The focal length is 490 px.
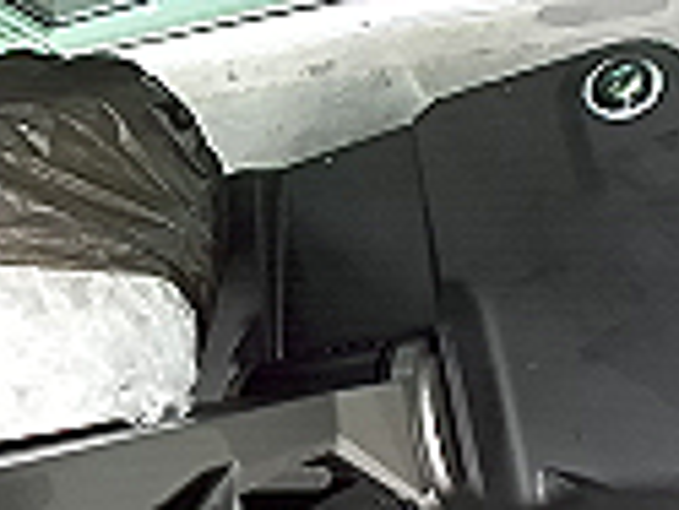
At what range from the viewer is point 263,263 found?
0.588 metres

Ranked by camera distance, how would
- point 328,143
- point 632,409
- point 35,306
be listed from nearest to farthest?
point 35,306 < point 632,409 < point 328,143

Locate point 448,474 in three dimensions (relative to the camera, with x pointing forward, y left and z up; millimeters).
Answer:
(426, -93, -190)

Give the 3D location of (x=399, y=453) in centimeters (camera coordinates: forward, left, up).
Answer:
(36.1, -4.4, -14.6)

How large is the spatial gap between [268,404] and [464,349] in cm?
24.7

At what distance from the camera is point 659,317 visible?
39.2 centimetres

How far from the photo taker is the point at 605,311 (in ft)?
1.348

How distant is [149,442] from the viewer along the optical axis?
18.4cm

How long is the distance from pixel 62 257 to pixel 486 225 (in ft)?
1.149

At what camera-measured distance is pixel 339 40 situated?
843mm

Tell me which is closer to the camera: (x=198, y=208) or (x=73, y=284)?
(x=73, y=284)

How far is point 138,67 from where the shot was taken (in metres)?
0.423

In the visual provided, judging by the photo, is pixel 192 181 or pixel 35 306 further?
pixel 192 181

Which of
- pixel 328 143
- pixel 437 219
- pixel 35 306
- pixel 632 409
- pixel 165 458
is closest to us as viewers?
pixel 165 458

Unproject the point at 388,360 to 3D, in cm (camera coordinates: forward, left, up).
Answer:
(44.3, -4.4, -9.5)

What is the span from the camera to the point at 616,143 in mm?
419

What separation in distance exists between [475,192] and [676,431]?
247 millimetres

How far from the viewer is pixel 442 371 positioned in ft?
1.474

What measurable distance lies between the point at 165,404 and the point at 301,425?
0.430ft

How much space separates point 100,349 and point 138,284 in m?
0.051

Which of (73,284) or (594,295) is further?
(594,295)

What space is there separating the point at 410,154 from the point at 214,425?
39.3 centimetres

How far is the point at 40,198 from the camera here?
12.64 inches
